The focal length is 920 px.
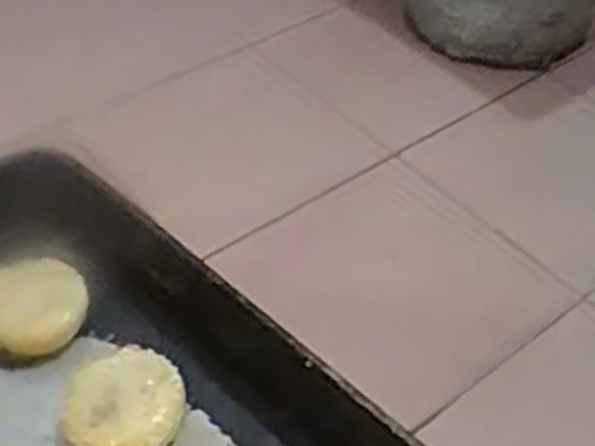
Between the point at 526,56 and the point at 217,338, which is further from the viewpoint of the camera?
the point at 526,56

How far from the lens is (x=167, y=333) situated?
513mm

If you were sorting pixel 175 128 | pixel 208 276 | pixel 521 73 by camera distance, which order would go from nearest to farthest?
1. pixel 208 276
2. pixel 521 73
3. pixel 175 128

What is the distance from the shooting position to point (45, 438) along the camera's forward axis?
1.546 ft

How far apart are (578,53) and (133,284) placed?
5.280 ft

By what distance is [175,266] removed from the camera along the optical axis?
1.696 feet

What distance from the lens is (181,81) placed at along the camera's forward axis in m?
1.998

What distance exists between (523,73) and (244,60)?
1.887 feet

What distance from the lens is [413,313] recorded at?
1766 mm

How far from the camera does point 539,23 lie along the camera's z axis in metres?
1.957

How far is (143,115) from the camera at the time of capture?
6.654ft

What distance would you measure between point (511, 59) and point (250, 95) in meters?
0.565

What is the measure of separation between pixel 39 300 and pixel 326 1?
65.17 inches

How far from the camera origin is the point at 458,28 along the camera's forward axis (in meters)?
1.877

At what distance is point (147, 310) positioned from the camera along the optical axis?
519mm

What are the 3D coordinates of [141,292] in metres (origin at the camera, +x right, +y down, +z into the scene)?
(-0.087, 0.039, 0.523)

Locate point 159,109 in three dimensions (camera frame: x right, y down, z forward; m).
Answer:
(-0.299, -0.246, 2.014)

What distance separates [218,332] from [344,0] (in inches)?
64.58

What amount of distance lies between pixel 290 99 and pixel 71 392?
144.8cm

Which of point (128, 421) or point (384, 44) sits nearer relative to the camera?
point (128, 421)

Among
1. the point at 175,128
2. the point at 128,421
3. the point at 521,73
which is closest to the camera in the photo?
the point at 128,421

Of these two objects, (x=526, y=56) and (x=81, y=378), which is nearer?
(x=81, y=378)

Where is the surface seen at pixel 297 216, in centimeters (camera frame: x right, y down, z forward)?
(0.0, -1.4, 189.6)
